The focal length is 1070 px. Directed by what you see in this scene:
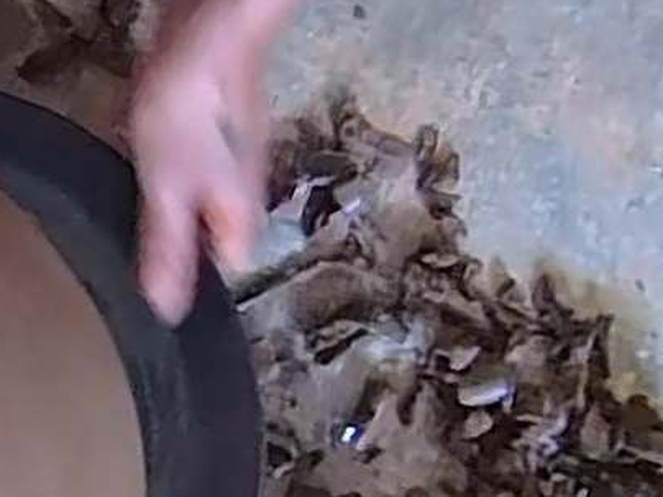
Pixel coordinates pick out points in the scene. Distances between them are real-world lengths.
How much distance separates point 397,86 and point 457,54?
0.128 ft

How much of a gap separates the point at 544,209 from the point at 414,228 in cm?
7.3

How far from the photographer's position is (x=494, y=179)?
606 mm

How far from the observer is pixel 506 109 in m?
0.612

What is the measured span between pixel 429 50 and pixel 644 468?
24.9 cm

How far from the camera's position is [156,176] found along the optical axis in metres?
0.461

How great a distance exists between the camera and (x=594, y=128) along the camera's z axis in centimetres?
61.8

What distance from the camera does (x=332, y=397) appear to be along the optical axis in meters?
0.582

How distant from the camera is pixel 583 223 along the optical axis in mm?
610

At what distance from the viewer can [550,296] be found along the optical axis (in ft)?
1.980

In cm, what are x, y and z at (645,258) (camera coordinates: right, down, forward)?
(17.0, 0.4, 61.6)

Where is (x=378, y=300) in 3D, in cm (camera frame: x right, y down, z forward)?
(2.4, 2.8, 59.4)

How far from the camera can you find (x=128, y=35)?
1.907 feet

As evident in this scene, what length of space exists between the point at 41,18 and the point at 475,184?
0.258 m

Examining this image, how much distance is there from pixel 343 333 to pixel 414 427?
0.063 metres

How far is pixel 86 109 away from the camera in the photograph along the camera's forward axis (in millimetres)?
577

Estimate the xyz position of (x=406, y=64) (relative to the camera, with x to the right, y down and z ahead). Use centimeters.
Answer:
(4.1, -10.4, 60.6)
